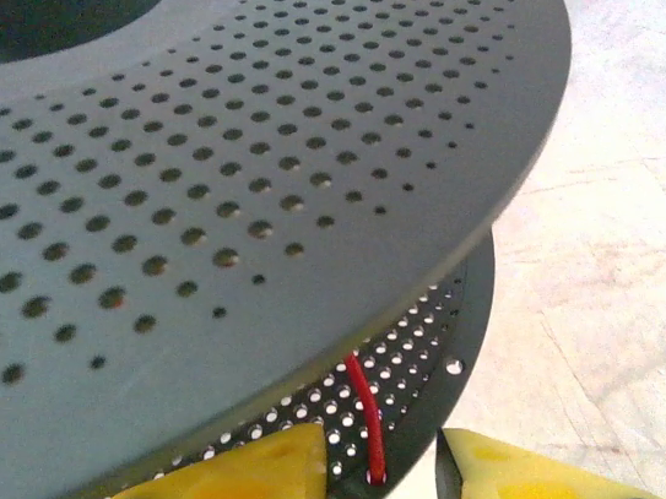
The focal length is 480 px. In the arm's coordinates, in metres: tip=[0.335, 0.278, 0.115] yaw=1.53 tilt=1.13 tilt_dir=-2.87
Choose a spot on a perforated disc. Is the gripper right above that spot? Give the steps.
Perforated disc: at (226, 196)
Spot straight below the gripper: (394, 457)
Error right in the picture ≈ 0.015 m, after correcting for the viewing angle (in raw pixels, the point is left of the landing spot)
Error up in the picture ≈ 0.018 m
Picture right, in the arm's axes = (cos(yaw), sin(yaw)) = (cos(1.53), sin(1.53)) = (0.041, 0.999)
Picture up, in the arm's axes = (-sin(yaw), cos(yaw)) = (-0.999, 0.041)
Move = error right × picture right + error up × picture up = 0.015 × (0.041, 0.999) + 0.018 × (-0.999, 0.041) = (-0.017, 0.016) m
New position = tip + move = (0.335, 0.278) + (-0.017, 0.016) = (0.318, 0.294) m
Distance to move = √((-0.017)² + 0.016²) = 0.023 m
Lined up (within 0.02 m)? 0.023 ≥ 0.02, so no
